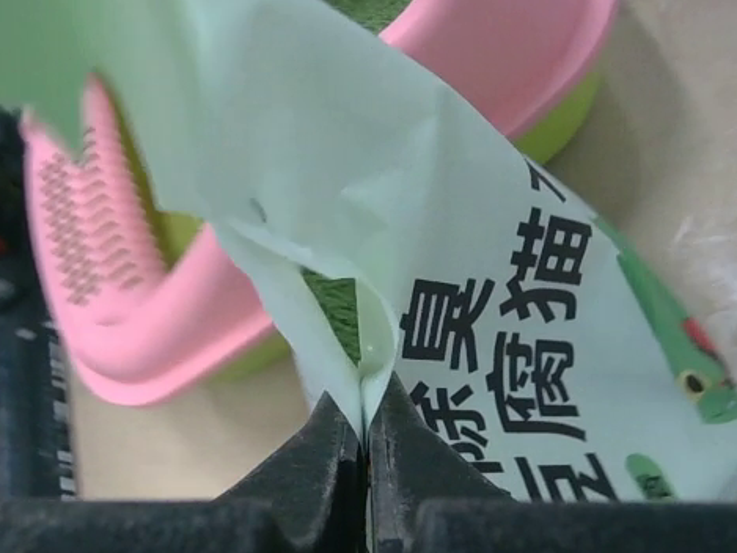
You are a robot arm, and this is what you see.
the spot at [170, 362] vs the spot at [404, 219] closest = spot at [404, 219]
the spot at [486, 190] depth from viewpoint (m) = 0.157
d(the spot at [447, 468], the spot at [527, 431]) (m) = 0.085
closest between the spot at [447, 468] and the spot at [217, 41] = spot at [447, 468]
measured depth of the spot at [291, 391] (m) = 0.414
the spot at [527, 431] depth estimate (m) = 0.166
